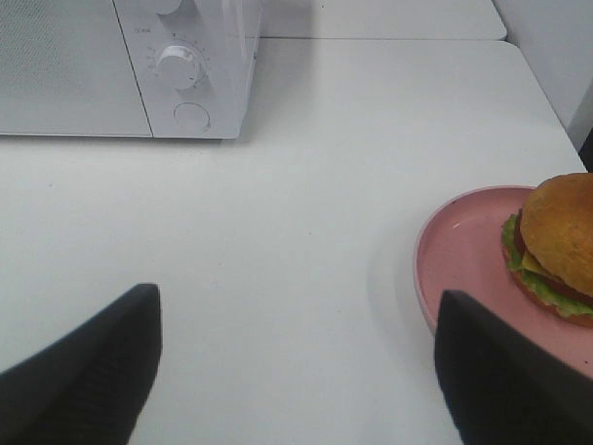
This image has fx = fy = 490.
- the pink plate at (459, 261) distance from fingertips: 31.8 cm
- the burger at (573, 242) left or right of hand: Right
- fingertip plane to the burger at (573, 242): 18.3 cm
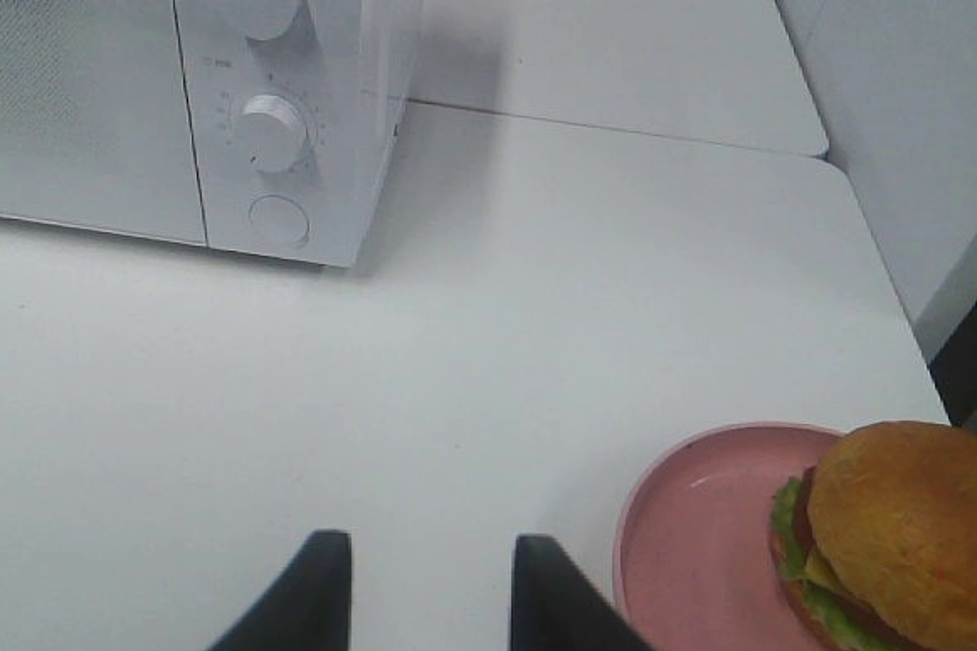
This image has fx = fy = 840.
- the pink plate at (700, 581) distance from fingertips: 30.2 cm
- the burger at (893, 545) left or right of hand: Right
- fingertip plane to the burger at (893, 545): 17.3 cm
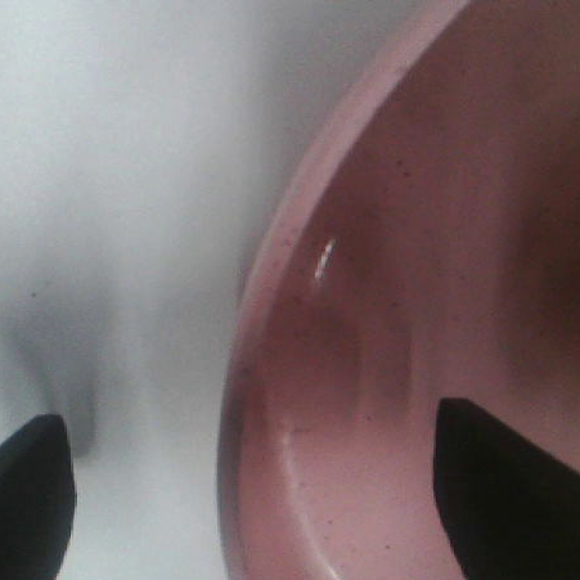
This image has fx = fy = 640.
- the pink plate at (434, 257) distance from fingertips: 5.2 cm
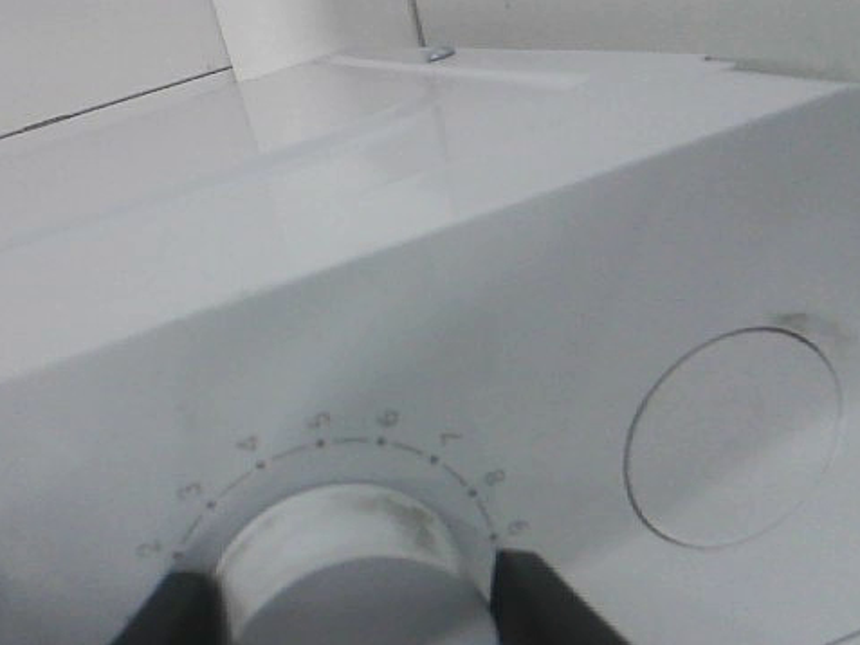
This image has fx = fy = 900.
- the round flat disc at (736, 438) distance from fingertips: 6.6 cm
